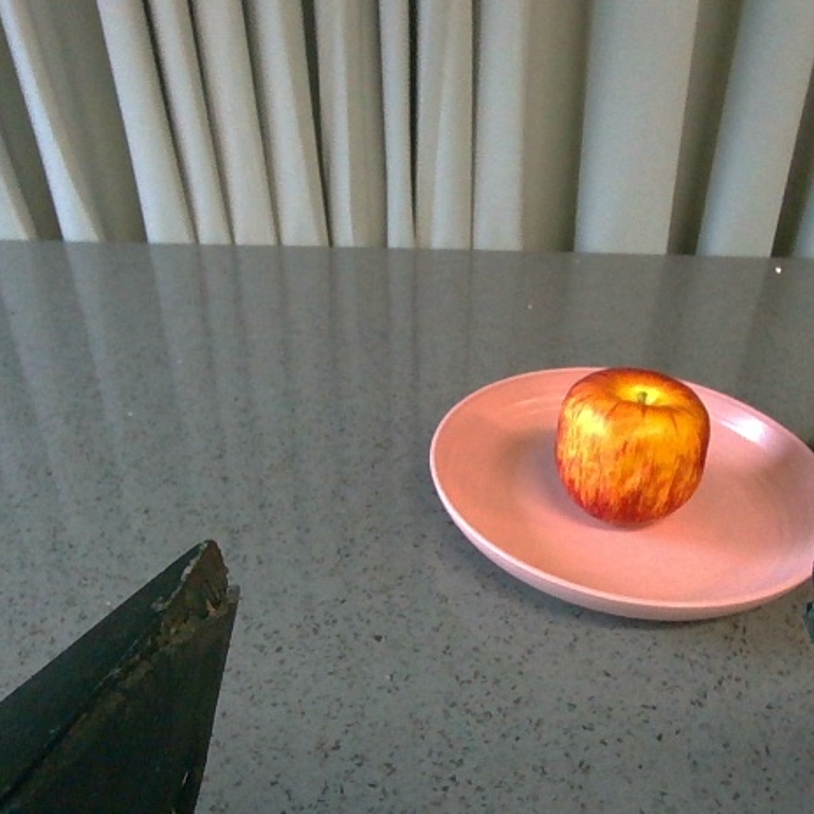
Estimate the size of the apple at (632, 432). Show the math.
True size ≈ 7.6 cm
Edges: (621, 525), (641, 368)
Apparent size = √((641 - 621)² + (525 - 368)²) = 158 px
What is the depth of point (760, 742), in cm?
24.1
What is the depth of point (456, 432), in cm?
37.2
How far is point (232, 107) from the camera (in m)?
0.657
